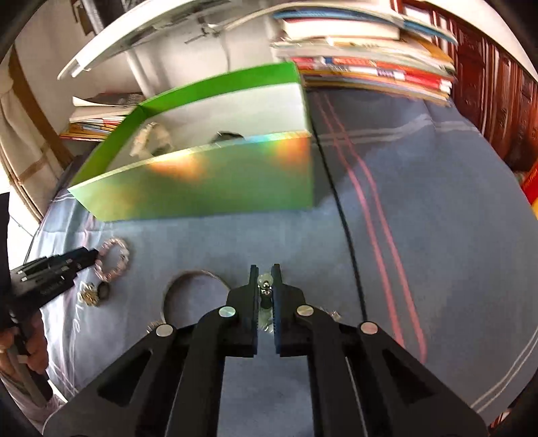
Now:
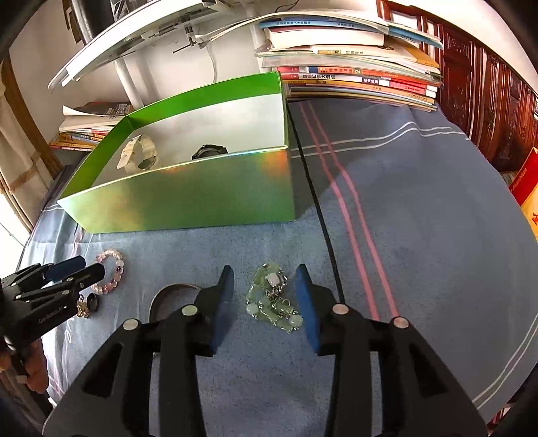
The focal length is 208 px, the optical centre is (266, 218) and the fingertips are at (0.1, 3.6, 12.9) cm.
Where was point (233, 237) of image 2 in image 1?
[248, 224]
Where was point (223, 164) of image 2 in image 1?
[240, 151]
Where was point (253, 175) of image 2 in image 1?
[270, 163]
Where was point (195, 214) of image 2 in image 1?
[210, 202]
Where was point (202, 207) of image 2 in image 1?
[217, 194]
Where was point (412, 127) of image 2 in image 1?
[427, 121]
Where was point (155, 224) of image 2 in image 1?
[168, 212]
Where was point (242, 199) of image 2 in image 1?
[258, 186]
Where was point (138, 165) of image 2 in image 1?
[152, 153]
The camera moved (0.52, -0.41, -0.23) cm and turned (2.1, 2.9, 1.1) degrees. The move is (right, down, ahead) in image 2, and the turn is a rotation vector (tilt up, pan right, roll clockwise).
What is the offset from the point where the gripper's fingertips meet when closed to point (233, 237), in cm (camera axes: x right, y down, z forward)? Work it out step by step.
In image 1: (248, 224)
Lens distortion: small
With the camera's turn undone = (248, 224) rotated by (-2.1, -2.9, -1.1) degrees = (237, 232)
Shift in y = 232 - 237 = -5 px, too small to triangulate
Depth ≈ 17.3 cm
Right of the camera = (x - centre x) * depth / focal length = (233 - 266) * 17.3 / 208 = -2.7 cm
Down from the camera = (y - centre y) * depth / focal length = (237 - 218) * 17.3 / 208 = 1.6 cm
From the fingertips = (right, down, depth) - fingertips = (-2.7, 1.6, 17.3) - (0.1, 3.6, 12.9) = (-2.8, -2.0, 4.4) cm
Would the fingertips close on that exact spot? no
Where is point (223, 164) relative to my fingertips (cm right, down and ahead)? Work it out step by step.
In image 1: (240, 151)
Lens distortion: small
With the camera's turn undone = (240, 151) rotated by (-2.1, -2.9, -1.1) degrees = (228, 159)
Shift in x = 228 - 223 = 5 px, too small to triangulate
Depth ≈ 12.3 cm
Right of the camera = (x - centre x) * depth / focal length = (223 - 266) * 12.3 / 208 = -2.5 cm
Down from the camera = (y - centre y) * depth / focal length = (164 - 218) * 12.3 / 208 = -3.2 cm
From the fingertips = (right, down, depth) - fingertips = (-2.5, -3.2, 12.3) - (0.1, 3.6, 12.9) = (-2.6, -6.8, -0.6) cm
Would the fingertips close on that exact spot? no
